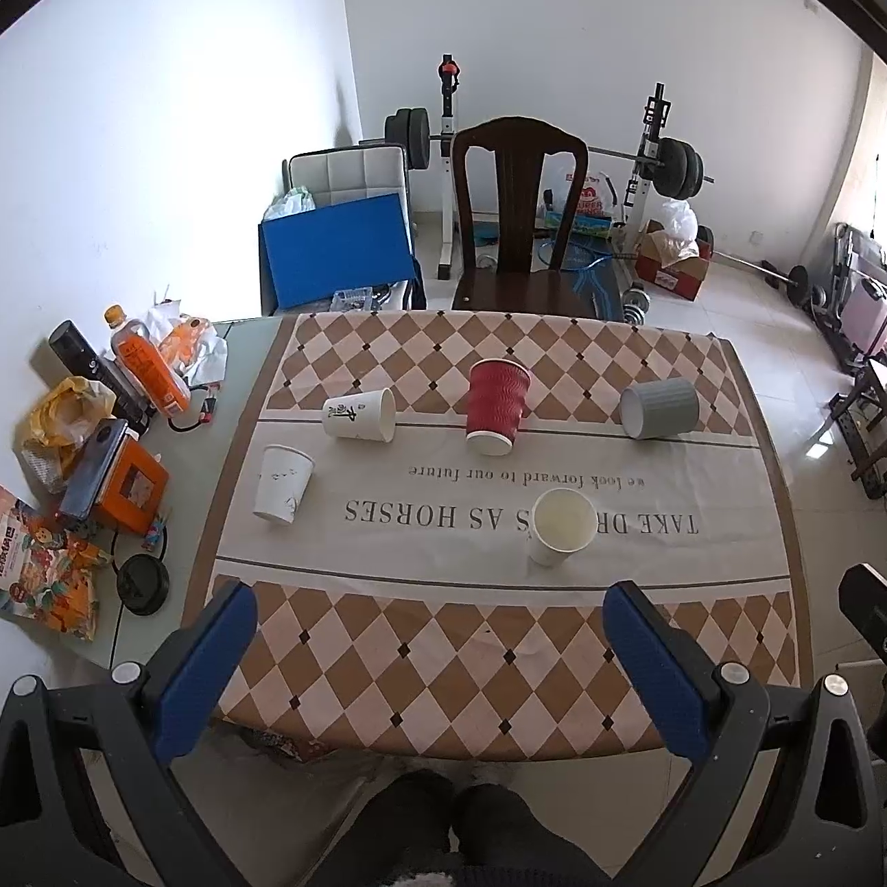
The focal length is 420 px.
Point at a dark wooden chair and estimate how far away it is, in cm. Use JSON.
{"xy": [516, 200], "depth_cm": 111.9}
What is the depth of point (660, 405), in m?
0.515
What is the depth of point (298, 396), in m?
0.651
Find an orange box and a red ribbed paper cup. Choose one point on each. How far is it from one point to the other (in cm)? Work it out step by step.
Orange box: pixel (132, 490), depth ≈ 49.8 cm
Red ribbed paper cup: pixel (496, 405), depth ≈ 53.5 cm
Gap in the image plane ≈ 52.6 cm
Depth gap = 53.5 − 49.8 = 3.7 cm
Total distance = √(gap in the image plane² + depth gap²) = √(52.6² + 3.7²) = 52.7 cm
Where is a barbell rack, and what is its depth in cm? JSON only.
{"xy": [658, 159], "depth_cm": 141.4}
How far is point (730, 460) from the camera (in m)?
0.545
